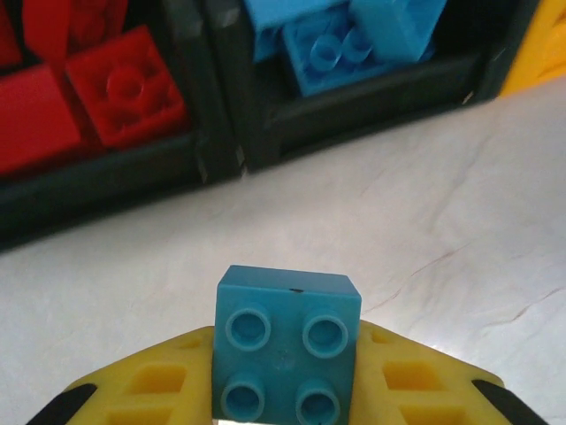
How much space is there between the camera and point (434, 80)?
0.14 meters

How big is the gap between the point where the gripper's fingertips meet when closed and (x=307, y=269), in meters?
0.09

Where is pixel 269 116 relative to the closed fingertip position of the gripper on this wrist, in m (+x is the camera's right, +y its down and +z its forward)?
(-0.004, -0.071, 0.036)

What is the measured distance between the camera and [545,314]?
0.19m

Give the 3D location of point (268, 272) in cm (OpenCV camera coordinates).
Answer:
(-0.2, 1.5, 9.1)

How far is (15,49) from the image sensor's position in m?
0.15

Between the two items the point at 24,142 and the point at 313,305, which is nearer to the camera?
the point at 313,305

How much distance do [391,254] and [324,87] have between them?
92mm

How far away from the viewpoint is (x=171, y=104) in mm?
130

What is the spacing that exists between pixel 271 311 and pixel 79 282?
13.1cm

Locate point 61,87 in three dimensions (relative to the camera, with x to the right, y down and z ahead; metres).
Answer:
(-0.086, -0.050, 0.136)

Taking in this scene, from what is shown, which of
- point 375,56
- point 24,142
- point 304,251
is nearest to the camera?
point 24,142

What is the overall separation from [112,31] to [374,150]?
135mm

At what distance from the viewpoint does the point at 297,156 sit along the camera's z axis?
0.14 m

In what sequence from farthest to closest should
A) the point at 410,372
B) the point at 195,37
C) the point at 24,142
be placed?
1. the point at 24,142
2. the point at 195,37
3. the point at 410,372

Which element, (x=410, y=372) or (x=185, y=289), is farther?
(x=185, y=289)

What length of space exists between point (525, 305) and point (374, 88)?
0.499ft

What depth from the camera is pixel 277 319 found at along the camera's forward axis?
0.246ft

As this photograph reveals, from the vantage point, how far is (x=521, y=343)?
19.1 centimetres

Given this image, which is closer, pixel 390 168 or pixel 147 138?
pixel 147 138

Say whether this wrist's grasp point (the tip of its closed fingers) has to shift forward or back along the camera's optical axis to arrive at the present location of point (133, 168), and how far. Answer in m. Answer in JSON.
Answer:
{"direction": "forward", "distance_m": 0.036}

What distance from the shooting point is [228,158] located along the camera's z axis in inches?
5.26

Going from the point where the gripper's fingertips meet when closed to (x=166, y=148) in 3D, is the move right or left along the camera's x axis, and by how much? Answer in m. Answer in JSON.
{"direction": "left", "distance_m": 0.041}

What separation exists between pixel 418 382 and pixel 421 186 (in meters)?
0.14

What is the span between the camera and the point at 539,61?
148 millimetres

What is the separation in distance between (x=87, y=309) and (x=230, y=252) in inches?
2.90

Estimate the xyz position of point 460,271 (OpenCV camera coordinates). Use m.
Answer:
(0.099, 0.031, 0.187)
